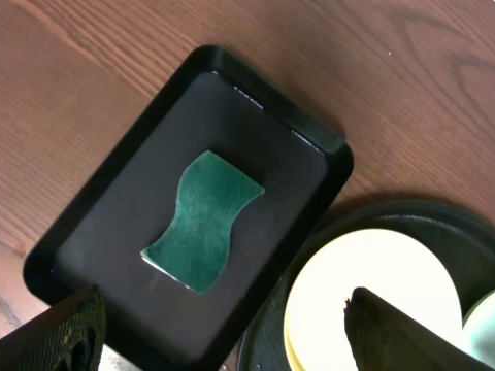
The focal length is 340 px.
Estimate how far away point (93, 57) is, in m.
0.333
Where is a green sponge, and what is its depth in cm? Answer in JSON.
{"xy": [188, 254], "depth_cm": 29.8}
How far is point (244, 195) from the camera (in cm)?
31.1
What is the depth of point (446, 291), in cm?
33.9
